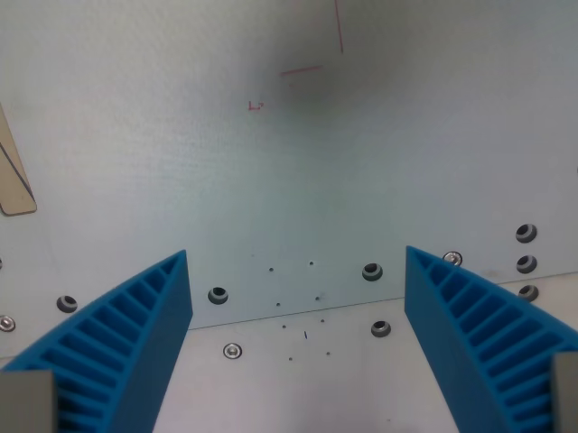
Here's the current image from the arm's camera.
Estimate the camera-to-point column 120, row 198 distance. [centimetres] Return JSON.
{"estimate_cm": 37}

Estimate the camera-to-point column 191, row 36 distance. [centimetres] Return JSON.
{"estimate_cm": 33}

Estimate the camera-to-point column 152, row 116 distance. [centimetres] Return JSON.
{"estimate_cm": 35}

